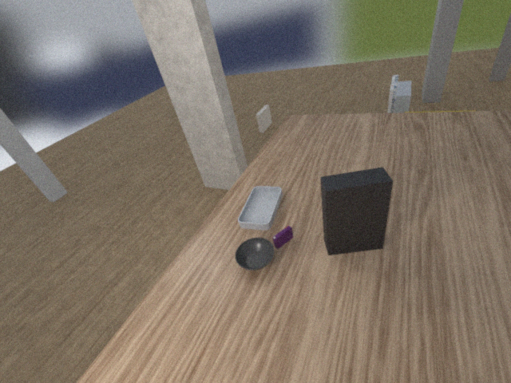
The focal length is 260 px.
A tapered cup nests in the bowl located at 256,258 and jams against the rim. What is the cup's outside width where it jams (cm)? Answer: approx. 10.0 centimeters
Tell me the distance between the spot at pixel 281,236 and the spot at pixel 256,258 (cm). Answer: approx. 8.8 centimeters
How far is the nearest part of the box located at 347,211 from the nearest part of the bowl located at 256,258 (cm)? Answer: approx. 13.2 centimeters
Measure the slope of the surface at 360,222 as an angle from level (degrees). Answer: approx. 90°
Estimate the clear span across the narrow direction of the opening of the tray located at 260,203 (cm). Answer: approx. 9.7 centimeters
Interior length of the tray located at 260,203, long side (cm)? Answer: approx. 17.3 centimeters
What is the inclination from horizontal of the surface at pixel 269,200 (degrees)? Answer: approx. 0°
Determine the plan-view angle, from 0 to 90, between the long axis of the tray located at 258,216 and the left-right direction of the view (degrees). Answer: approx. 72°
